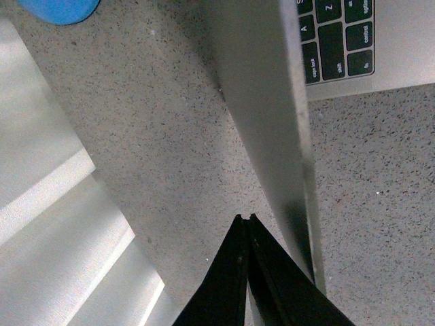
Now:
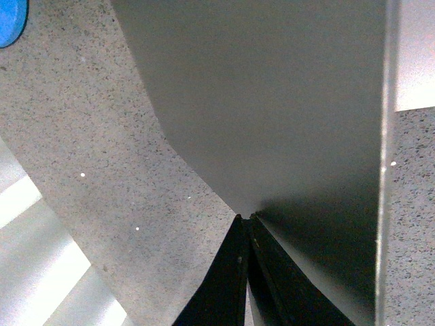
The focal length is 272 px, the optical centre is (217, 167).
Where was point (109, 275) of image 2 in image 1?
[152, 247]
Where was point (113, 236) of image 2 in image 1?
[161, 208]
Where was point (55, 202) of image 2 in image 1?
[108, 174]
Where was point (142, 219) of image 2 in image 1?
[192, 191]
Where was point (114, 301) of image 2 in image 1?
[155, 272]
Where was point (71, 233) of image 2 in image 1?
[119, 205]
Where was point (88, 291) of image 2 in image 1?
[133, 260]
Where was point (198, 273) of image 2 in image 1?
hidden
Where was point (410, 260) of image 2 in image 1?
out of view
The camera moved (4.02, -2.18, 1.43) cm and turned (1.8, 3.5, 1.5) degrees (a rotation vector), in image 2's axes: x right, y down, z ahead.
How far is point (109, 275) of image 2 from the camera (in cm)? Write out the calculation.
Same point in image 1: (152, 247)
Lens distortion: small
Corrected for the turn = (152, 247) rotated by (-1.8, -3.5, -1.5) degrees = (136, 260)
Shift in x = 136 - 109 = 27 px
Pixels from centre = 136 - 217 = -81 px
Depth = (focal length * move right - pixels from centre * move ahead) / shift = (272 * 4.02 - (-81) * 1.43) / 27 = (1093.44 - (-115.83)) / 27 = 1209.27 / 27 = 44.8 cm
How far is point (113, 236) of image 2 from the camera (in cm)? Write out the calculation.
Same point in image 1: (161, 208)
Lens distortion: small
Corrected for the turn = (161, 208) rotated by (-1.8, -3.5, -1.5) degrees = (144, 219)
Shift in x = 144 - 113 = 31 px
Pixels from centre = 144 - 217 = -73 px
Depth = (focal length * move right - pixels from centre * move ahead) / shift = (272 * 4.02 - (-73) * 1.43) / 31 = (1093.44 - (-104.39)) / 31 = 1197.83 / 31 = 38.6 cm
